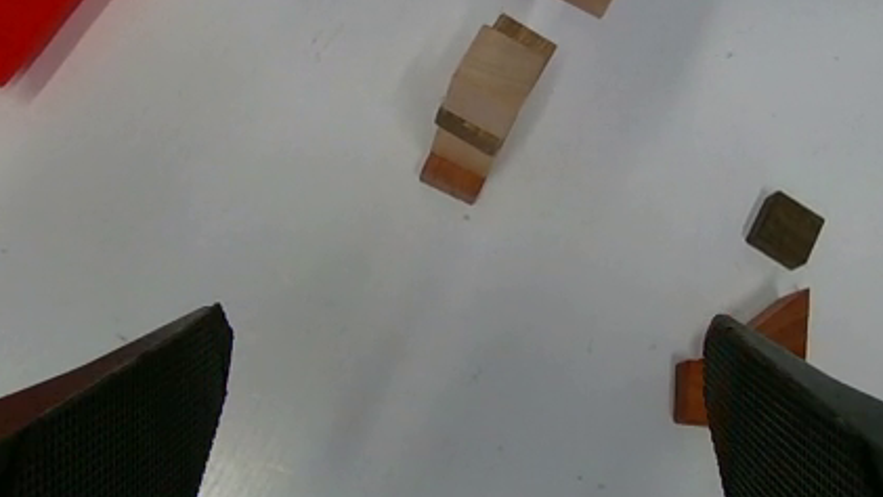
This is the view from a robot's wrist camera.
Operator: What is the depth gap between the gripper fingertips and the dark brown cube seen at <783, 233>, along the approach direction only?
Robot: 18.9 centimetres
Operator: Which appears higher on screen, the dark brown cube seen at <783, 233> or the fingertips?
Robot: the dark brown cube seen at <783, 233>
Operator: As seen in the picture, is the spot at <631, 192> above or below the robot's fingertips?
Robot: above
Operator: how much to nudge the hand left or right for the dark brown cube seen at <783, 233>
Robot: right by 15.3 centimetres
